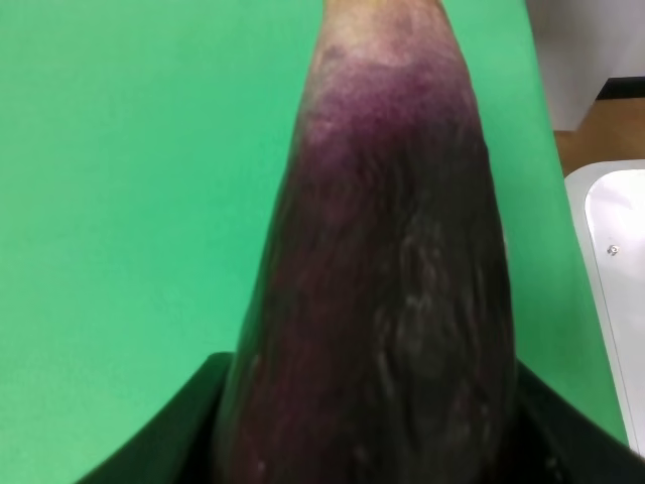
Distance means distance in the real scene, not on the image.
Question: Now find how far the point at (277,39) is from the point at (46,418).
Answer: 263 millimetres.

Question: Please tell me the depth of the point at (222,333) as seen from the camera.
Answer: 333 millimetres.

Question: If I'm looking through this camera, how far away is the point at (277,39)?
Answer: 402 millimetres.

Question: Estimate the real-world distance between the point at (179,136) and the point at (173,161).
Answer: 17 millimetres.

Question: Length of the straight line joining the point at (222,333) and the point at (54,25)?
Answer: 240 millimetres.

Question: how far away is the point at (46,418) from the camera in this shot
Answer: 320 millimetres.

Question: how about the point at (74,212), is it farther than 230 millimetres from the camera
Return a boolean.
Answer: True

